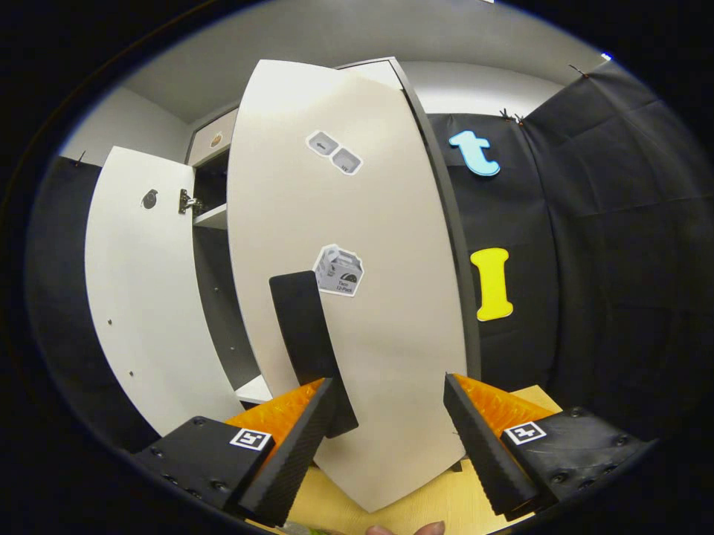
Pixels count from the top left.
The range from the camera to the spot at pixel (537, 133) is 0.698 m.
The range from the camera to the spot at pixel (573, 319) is 0.669 m.
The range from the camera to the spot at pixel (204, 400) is 0.320 m.
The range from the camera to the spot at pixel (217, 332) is 0.440 m.
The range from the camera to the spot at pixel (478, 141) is 0.820 m.
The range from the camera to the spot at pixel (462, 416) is 0.093 m.
